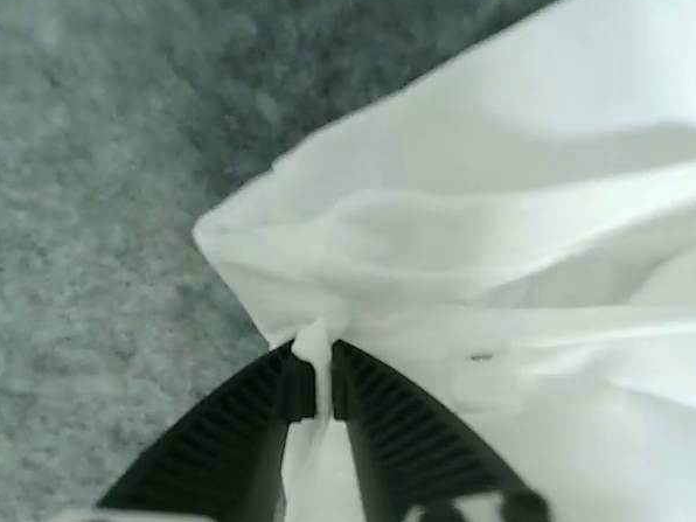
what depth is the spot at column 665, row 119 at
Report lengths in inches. Approximately 4.5 inches
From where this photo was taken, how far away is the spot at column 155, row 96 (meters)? Approximately 0.119 meters
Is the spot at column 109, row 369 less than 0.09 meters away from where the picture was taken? No
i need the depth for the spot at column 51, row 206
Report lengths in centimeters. Approximately 12.8 centimeters
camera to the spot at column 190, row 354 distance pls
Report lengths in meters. Approximately 0.143 meters
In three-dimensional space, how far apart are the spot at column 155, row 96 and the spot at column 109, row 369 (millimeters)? Approximately 75 millimeters
